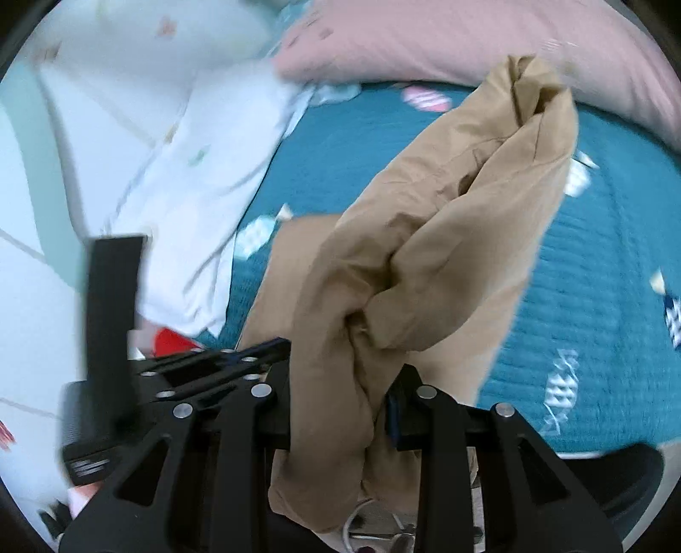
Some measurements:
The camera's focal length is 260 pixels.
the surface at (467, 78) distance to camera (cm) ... 34
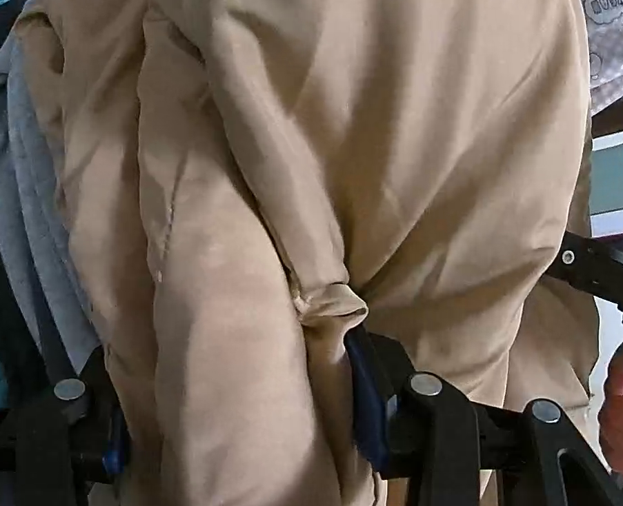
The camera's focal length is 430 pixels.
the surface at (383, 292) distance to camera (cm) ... 12
